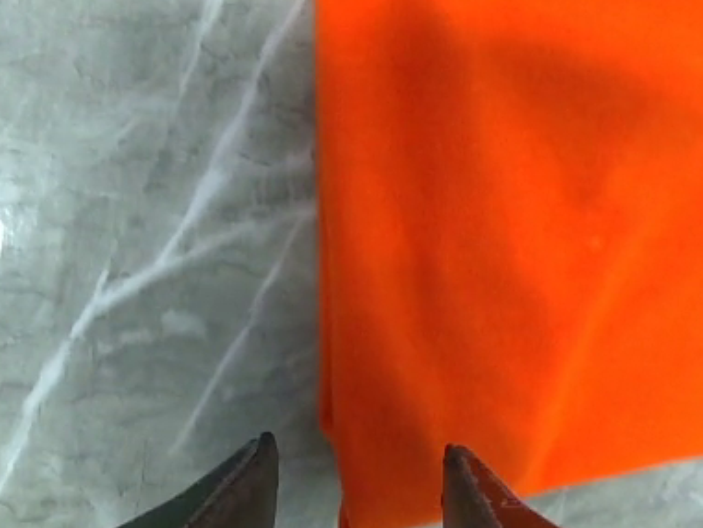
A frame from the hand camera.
In the left-right direction, how far is the orange cloth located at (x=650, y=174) from the fingers? [mm] Format: JSON Use signs: + is right. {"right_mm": 60}
How far does the TCP still need to travel forward to reach the level of the orange cloth? [mm] Format: JSON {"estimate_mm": 47}
